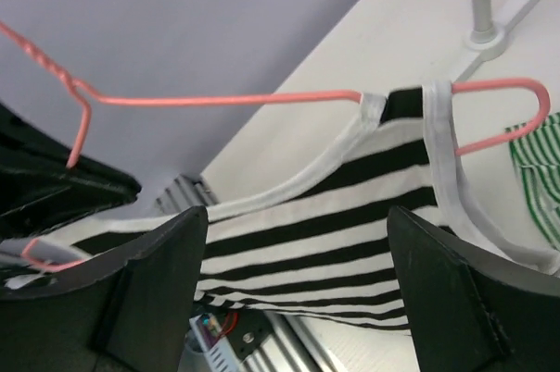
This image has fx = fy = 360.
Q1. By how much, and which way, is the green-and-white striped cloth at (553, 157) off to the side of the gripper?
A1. right by 31.3 centimeters

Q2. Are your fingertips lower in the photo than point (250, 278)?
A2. no

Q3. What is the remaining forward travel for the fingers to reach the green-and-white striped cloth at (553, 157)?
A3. approximately 21.2 centimeters

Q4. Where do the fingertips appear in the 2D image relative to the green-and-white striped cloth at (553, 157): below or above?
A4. below

